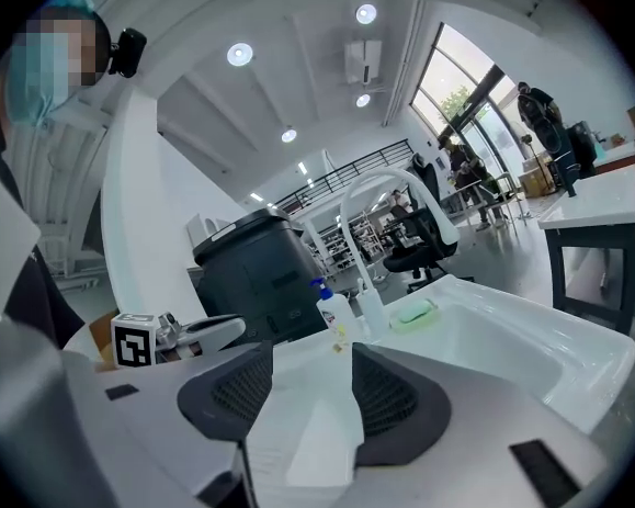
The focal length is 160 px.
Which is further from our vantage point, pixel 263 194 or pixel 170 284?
pixel 263 194

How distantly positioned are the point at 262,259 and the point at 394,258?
1086 mm

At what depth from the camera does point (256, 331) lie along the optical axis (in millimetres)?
684

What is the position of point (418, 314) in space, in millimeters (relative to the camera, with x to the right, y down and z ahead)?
(243, 142, 349)

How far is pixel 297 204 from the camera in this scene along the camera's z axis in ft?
18.808

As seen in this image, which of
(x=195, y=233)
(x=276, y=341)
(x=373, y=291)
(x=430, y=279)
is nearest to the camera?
(x=373, y=291)

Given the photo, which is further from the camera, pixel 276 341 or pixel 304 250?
pixel 304 250

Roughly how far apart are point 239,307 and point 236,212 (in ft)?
9.484

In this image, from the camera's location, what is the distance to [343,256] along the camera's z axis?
5.132 metres

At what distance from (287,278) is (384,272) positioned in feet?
8.637

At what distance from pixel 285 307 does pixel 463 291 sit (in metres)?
0.636

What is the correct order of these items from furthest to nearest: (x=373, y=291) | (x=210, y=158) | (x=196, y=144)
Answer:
(x=210, y=158)
(x=196, y=144)
(x=373, y=291)

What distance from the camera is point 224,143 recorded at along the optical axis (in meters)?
4.292

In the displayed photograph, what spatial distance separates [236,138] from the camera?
4.378 m

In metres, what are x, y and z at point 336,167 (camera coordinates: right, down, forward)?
(0.696, -3.184, 5.704)

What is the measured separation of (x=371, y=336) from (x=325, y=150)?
6422 millimetres

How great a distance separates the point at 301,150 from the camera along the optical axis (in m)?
5.365

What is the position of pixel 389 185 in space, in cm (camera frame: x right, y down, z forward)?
(260.0, -245.3, 549.9)

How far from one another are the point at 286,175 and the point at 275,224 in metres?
5.618

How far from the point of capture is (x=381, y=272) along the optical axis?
10.153 feet

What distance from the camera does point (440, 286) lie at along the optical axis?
406mm

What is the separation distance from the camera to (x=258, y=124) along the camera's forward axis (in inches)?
168.99

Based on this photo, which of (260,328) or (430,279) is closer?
(260,328)
